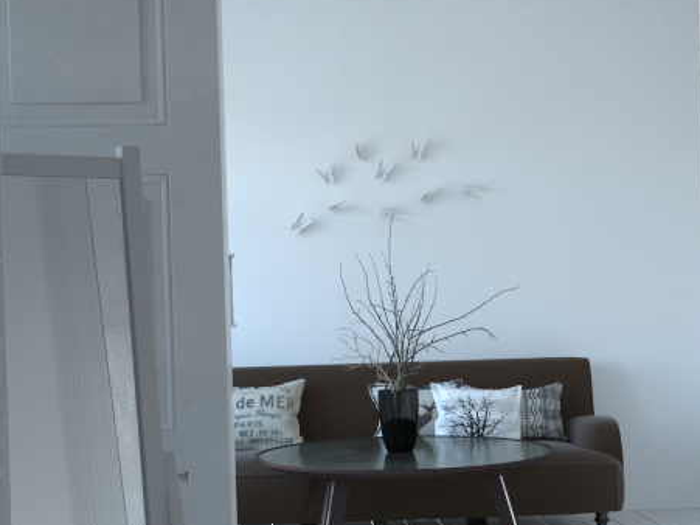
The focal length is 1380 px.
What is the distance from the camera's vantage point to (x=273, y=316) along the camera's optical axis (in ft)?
24.0

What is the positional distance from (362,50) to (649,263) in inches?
75.2

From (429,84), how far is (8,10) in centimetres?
441

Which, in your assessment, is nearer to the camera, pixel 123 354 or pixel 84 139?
pixel 123 354

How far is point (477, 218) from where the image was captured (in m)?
7.38

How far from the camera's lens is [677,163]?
744 cm

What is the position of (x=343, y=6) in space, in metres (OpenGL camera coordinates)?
(-0.04, 1.36, -7.37)

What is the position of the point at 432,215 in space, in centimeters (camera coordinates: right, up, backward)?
(44, 25, -737)

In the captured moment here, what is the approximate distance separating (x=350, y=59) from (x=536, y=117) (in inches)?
41.0

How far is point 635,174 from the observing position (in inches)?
293

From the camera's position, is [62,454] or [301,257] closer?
[62,454]

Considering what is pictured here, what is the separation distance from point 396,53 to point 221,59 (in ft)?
12.7

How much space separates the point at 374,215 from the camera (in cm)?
735

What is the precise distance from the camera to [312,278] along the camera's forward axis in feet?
24.0

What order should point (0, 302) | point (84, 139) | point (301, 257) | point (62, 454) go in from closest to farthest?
point (0, 302), point (62, 454), point (84, 139), point (301, 257)

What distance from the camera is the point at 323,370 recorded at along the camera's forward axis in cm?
709

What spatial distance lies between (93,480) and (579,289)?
5.16 metres

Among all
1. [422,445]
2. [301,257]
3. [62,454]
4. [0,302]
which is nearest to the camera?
[0,302]

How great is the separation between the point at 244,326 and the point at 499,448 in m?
1.79

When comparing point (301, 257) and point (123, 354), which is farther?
point (301, 257)

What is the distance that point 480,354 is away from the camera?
7.36 m

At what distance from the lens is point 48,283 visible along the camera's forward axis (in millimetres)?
2533

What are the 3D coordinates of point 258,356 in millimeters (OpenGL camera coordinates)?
(-488, -499, -7295)
